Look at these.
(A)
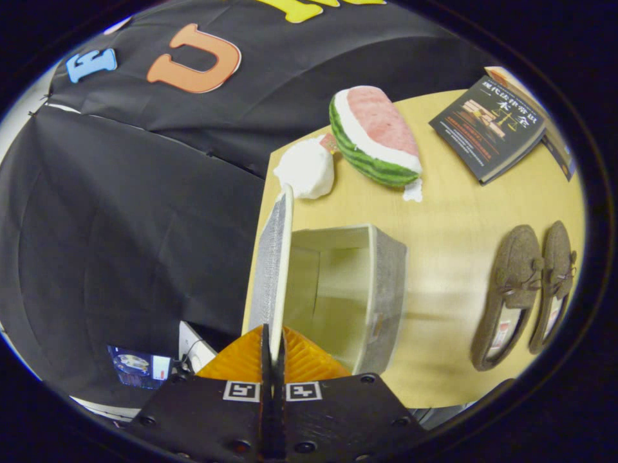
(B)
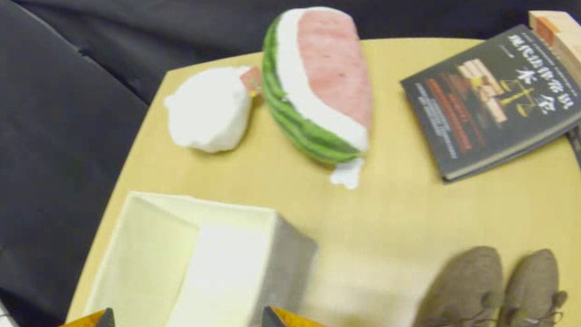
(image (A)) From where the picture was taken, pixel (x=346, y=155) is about 14.6in away.
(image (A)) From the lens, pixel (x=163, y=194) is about 28.8in away.
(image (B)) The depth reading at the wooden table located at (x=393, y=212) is 14.7in.
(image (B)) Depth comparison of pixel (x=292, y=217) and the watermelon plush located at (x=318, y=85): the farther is pixel (x=292, y=217).
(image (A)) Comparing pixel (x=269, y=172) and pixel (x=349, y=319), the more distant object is pixel (x=269, y=172).
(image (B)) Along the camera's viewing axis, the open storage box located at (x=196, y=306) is 14.4in out.
